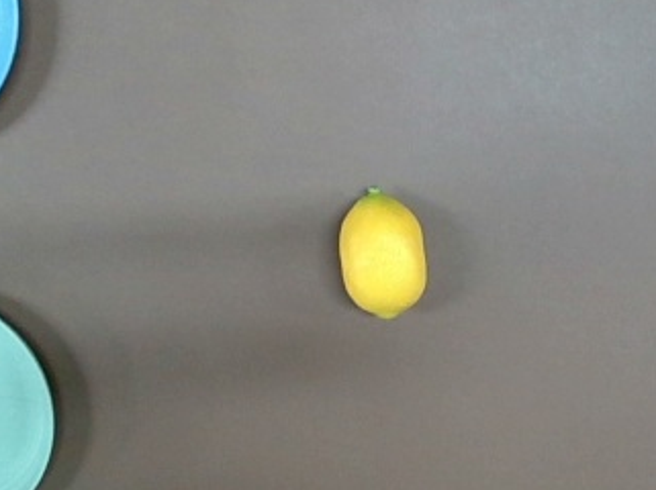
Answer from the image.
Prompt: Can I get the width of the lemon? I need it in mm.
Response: Approximately 57 millimeters.

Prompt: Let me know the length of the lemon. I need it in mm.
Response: I'd put the lemon at 93 millimeters.

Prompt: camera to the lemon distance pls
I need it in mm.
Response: It's about 536 millimeters away.

